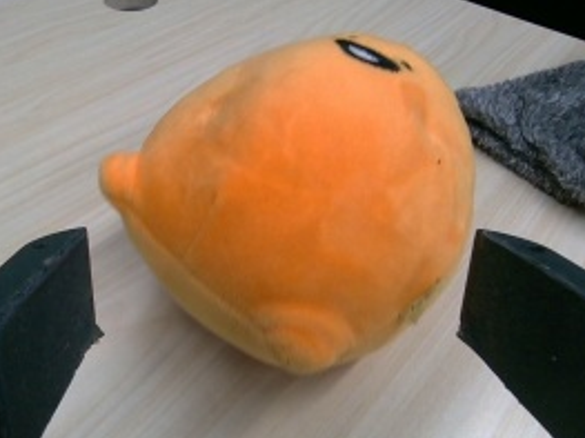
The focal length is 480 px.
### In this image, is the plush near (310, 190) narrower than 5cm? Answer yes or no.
No.

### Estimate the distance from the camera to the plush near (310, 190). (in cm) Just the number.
12.8

